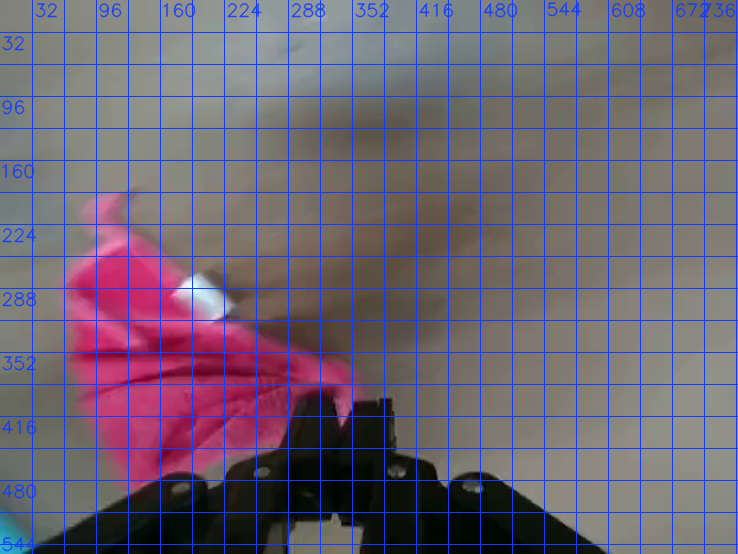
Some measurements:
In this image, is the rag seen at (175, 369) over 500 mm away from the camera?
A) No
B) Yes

A)

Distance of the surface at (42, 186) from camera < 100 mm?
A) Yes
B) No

B)

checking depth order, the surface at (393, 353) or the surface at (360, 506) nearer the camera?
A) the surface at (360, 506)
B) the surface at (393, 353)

A)

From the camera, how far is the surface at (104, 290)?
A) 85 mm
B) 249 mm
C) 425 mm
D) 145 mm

B)

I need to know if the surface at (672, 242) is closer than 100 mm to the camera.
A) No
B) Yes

A)

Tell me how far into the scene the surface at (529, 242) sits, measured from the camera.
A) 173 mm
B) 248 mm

B)

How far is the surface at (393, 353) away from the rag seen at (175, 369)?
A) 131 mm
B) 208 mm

A)

